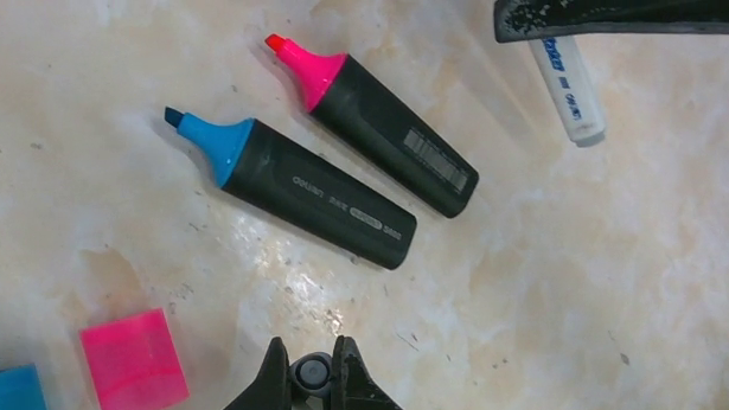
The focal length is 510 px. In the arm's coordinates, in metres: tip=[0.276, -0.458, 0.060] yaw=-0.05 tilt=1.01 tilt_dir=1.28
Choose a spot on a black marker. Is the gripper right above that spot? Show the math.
Black marker: pixel (269, 171)
Where the gripper would land: (276, 345)
Offset right in the picture ~ -0.009 m
Offset up in the picture ~ 0.060 m
Picture right, in the arm's axes = (cos(yaw), sin(yaw)) = (cos(-0.05), sin(-0.05)) = (0.999, -0.050)
Picture up, in the arm's axes = (-sin(yaw), cos(yaw)) = (0.050, 0.999)
Move = offset right * picture right + offset up * picture up = -0.009 * (0.999, -0.050) + 0.060 * (0.050, 0.999) = (-0.006, 0.060) m
Target = tip + move = (0.276, -0.458) + (-0.006, 0.060) = (0.270, -0.398) m
Distance to move = sqrt((-0.006)**2 + 0.060**2) = 0.060 m
Lined up (within 0.02 m)? 0.060 >= 0.02, so no
